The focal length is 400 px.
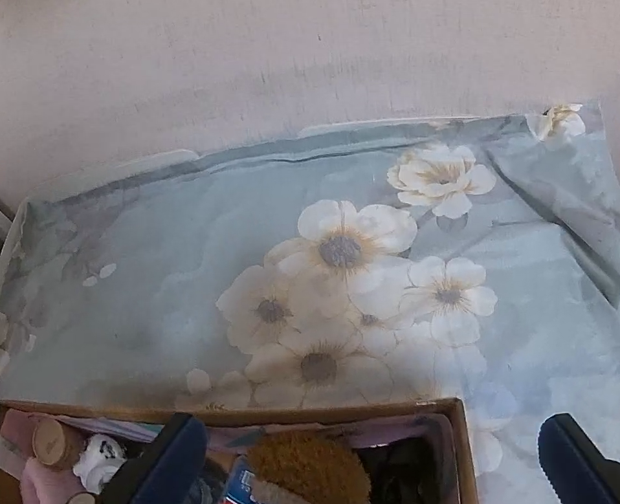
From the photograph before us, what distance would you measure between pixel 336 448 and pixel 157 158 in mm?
337

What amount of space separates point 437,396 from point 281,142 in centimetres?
27.5

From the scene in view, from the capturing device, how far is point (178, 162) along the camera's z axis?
40.2 cm

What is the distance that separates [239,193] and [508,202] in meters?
0.246

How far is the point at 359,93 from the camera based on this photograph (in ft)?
1.166

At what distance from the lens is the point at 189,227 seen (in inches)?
14.52

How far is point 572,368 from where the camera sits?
0.764ft

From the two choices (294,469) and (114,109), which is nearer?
(294,469)

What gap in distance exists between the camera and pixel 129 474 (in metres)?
0.074

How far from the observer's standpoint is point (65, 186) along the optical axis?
15.75 inches

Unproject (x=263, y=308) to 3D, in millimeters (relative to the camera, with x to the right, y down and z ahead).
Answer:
(-38, 45, 320)

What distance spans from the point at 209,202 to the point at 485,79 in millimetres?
280

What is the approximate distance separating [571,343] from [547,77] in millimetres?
228

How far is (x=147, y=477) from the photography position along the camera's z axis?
74mm

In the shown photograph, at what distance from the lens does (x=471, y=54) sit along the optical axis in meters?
0.289

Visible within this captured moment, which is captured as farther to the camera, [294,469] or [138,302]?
[138,302]

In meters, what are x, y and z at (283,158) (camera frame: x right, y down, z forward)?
(-0.028, -0.094, 0.390)

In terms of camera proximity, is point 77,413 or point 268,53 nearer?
point 77,413

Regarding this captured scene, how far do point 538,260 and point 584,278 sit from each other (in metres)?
0.043

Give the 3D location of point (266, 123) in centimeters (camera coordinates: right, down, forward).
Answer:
(-4.5, -12.6, 37.2)

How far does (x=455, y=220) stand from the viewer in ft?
1.032
